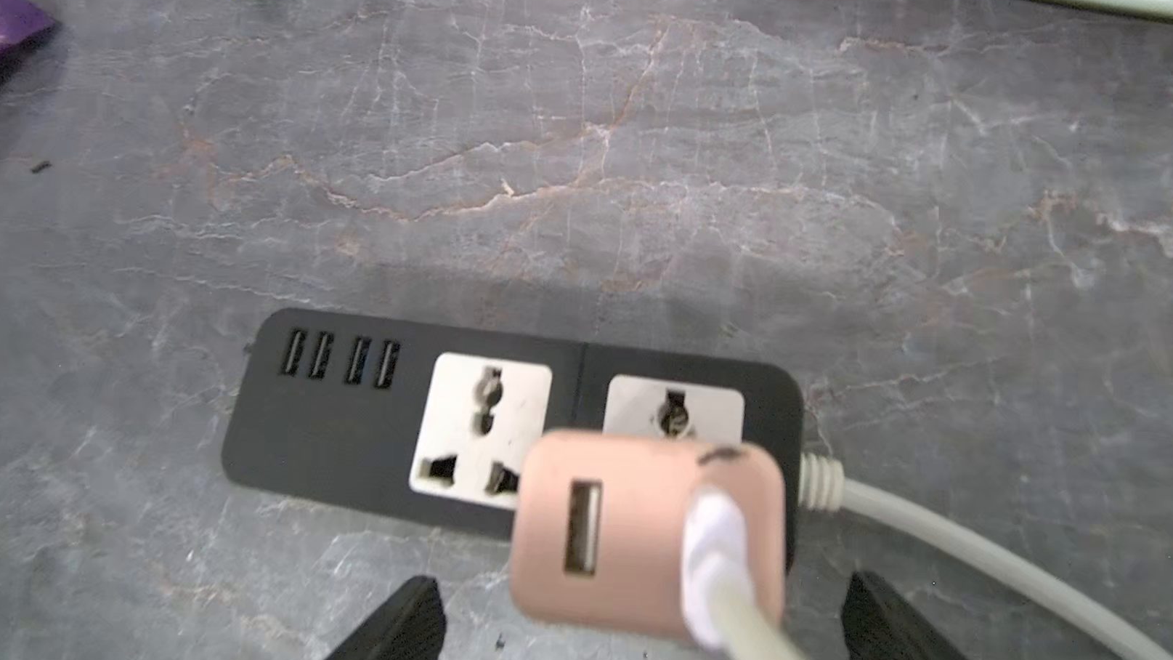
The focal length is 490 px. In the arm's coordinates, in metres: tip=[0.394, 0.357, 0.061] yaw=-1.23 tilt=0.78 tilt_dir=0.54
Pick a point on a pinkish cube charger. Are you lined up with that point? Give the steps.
Pinkish cube charger: at (645, 533)
Spot straight below the gripper: (649, 596)
Gap right in the picture ≈ 0.005 m
Gap up in the picture ≈ 0.014 m
Picture right, in the arm's axes = (cos(yaw), sin(yaw)) = (cos(-1.23), sin(-1.23)) = (0.334, -0.942)
Picture up, in the arm's axes = (-sin(yaw), cos(yaw)) = (0.942, 0.334)
Move = gap right × picture right + gap up × picture up = 0.005 × (0.334, -0.942) + 0.014 × (0.942, 0.334) = (0.015, 0.000) m
Target = tip + move = (0.394, 0.357) + (0.015, 0.000) = (0.409, 0.357) m
Distance to move = √(0.015² + 0.000²) = 0.015 m
Lined up (within 0.02 m)? 0.015 < 0.02, so yes
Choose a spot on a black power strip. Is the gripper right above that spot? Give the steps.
Black power strip: at (341, 427)
Spot straight below the gripper: (649, 596)
Gap right in the picture ≈ -0.089 m
Gap up in the picture ≈ 0.033 m
Picture right, in the arm's axes = (cos(yaw), sin(yaw)) = (cos(-1.23), sin(-1.23)) = (0.334, -0.942)
Picture up, in the arm's axes = (-sin(yaw), cos(yaw)) = (0.942, 0.334)
Move = gap right × picture right + gap up × picture up = -0.089 × (0.334, -0.942) + 0.033 × (0.942, 0.334) = (0.001, 0.095) m
Target = tip + move = (0.394, 0.357) + (0.001, 0.095) = (0.395, 0.452) m
Distance to move = √(0.001² + 0.095²) = 0.095 m
Lined up (within 0.02 m)? 0.095 ≥ 0.02, so no
